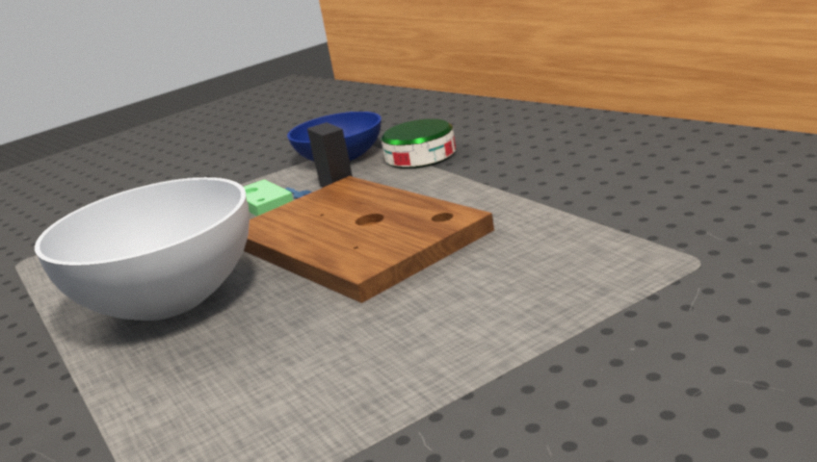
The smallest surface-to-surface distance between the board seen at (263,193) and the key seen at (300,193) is 0.8 cm.
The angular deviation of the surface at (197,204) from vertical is 15°.
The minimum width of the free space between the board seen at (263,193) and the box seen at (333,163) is 4.3 cm.
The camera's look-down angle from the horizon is 23°.
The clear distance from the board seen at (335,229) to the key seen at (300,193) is 3.4 cm.
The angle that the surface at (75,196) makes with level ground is 0°.
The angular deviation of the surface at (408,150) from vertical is 0°.
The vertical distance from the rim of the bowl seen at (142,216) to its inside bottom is 7.8 cm.
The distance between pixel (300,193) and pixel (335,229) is 16.6 cm.
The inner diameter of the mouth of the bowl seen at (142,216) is 16.9 cm.
